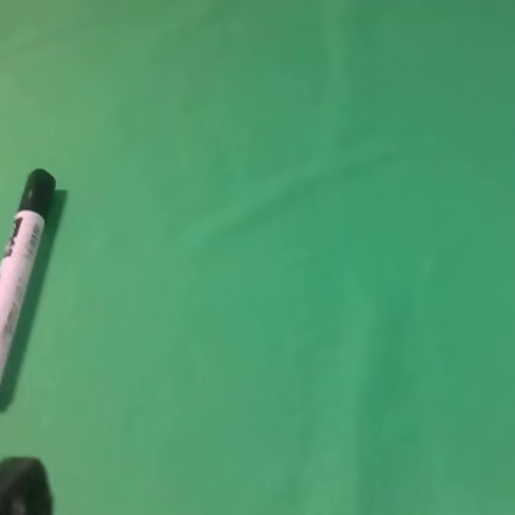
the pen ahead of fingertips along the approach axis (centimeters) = 29.8
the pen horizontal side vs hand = left
